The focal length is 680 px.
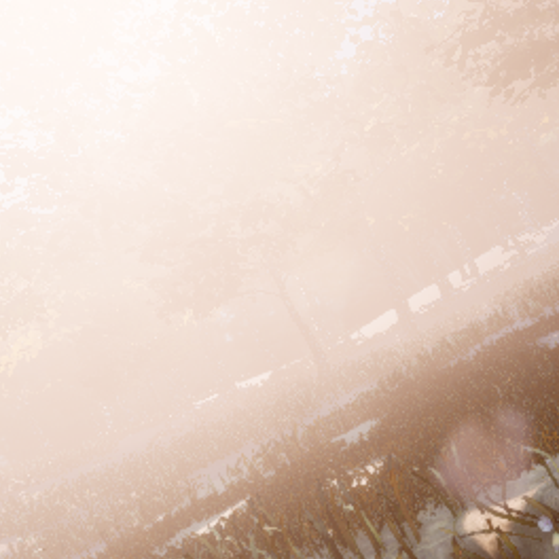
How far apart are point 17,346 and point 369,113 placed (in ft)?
113

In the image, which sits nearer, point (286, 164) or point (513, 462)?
point (513, 462)

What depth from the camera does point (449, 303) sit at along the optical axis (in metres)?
68.2

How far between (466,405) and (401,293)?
144 feet

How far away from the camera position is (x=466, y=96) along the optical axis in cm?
5547

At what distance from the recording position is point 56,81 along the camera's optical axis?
2383 inches

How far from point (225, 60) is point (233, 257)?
650 inches

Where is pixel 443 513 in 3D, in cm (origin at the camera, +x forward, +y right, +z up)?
(907, 234, -334)

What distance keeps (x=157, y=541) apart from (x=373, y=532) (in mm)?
14753

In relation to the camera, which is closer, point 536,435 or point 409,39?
point 536,435

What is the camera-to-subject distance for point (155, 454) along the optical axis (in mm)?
45521

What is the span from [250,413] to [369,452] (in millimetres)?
30108

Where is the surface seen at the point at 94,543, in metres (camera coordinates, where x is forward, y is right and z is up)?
(34.21, -8.89, -13.20)

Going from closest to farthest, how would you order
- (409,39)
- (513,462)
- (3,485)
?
(513,462) → (409,39) → (3,485)

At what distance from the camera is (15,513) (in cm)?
4219

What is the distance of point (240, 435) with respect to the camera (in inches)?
1589

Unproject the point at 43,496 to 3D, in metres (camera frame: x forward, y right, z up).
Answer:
(47.80, -15.54, -14.99)

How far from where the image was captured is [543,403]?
11.0 meters

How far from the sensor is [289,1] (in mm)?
54857

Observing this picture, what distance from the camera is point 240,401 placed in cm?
6055

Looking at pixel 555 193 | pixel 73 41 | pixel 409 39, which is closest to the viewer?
pixel 409 39

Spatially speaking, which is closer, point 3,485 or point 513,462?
point 513,462

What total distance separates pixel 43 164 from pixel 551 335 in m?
41.2
